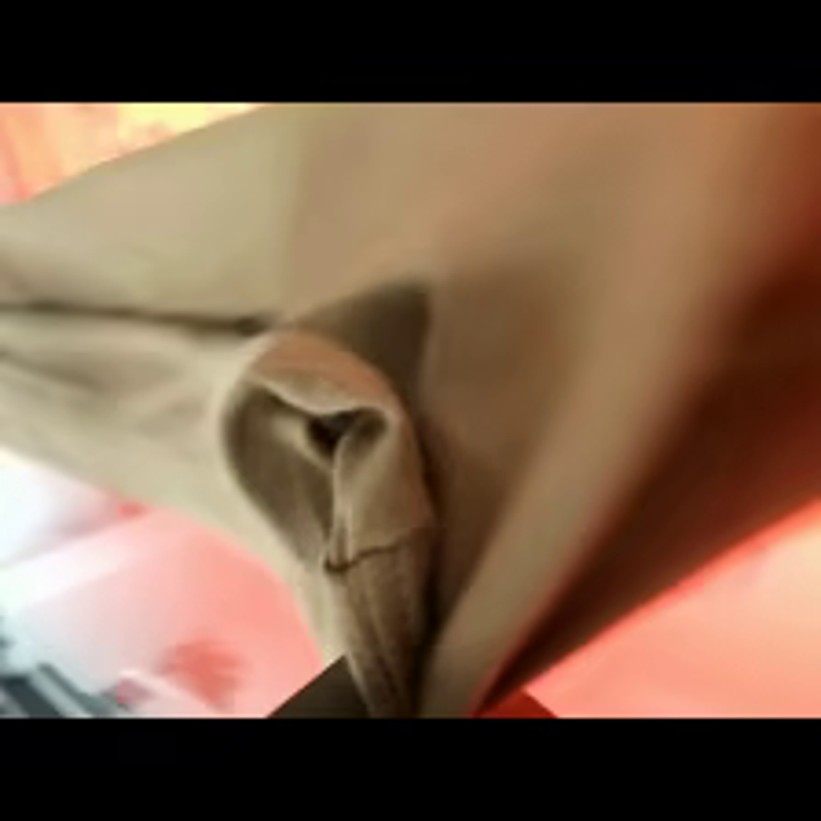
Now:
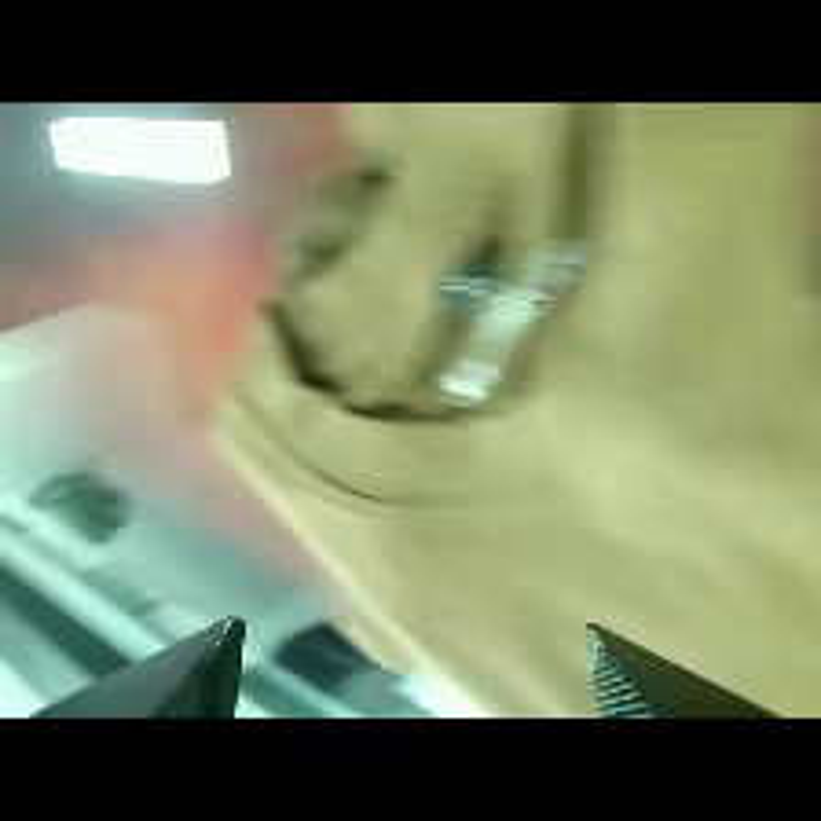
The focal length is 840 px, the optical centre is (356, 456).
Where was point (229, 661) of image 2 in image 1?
on the gripper
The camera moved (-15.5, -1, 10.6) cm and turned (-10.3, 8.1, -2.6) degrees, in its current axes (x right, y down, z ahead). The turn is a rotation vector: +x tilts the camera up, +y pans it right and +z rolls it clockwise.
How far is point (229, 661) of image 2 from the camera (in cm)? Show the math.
Same point in image 1: it moves with the camera, so can't triangulate
Depth by eye ≈ 18.4 cm
